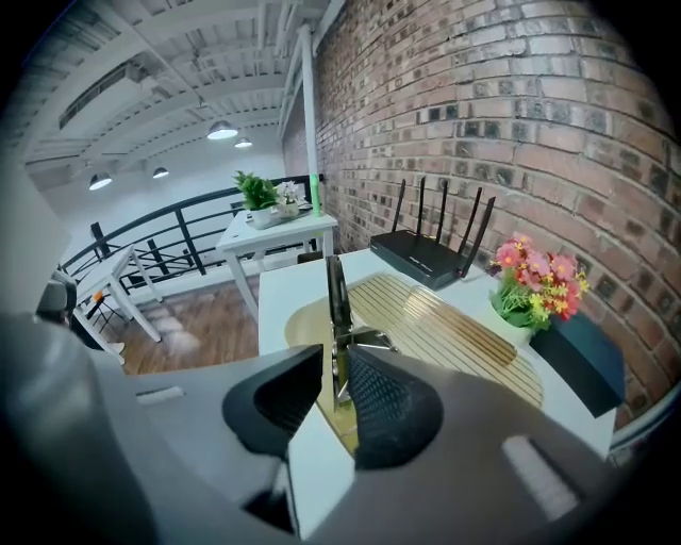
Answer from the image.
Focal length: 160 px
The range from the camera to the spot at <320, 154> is 1.43 meters.
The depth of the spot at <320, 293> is 0.35 meters.
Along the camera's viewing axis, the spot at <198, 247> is 1.73 meters out.
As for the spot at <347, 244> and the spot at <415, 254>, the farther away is the spot at <347, 244>.
